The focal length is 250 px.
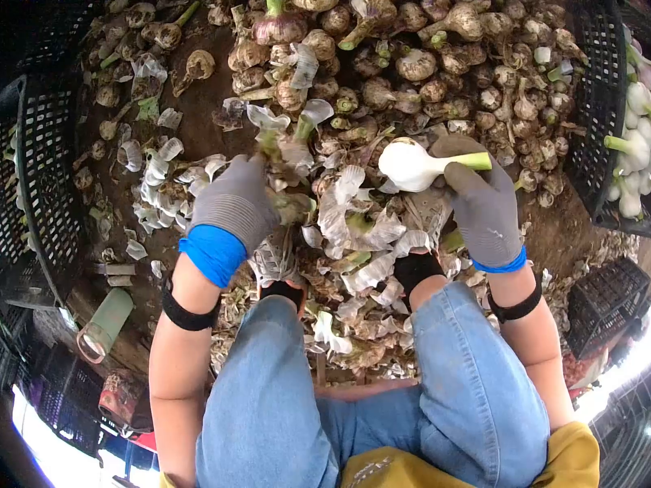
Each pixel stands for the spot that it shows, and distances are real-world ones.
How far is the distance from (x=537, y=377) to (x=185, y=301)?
1.343ft

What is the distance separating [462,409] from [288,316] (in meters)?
0.22

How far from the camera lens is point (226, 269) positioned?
19.6cm

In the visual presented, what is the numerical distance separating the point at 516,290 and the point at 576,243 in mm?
676

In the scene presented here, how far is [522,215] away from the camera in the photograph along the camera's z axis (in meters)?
0.46

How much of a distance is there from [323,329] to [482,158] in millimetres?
440

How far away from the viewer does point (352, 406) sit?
40.8 cm

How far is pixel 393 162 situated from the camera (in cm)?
20.3

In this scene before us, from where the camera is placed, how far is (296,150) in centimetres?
32.0

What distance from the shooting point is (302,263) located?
0.43 m

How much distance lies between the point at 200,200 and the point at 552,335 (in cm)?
43.8

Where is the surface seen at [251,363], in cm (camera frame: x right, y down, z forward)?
(-7.5, 11.6, 21.8)

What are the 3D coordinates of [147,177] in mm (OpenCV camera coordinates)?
(-289, -103, 316)

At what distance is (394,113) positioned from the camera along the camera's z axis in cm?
34.6

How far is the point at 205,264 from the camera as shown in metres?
0.19

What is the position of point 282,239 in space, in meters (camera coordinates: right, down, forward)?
(-0.068, -0.007, 0.391)

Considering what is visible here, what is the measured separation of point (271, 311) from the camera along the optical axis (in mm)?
278
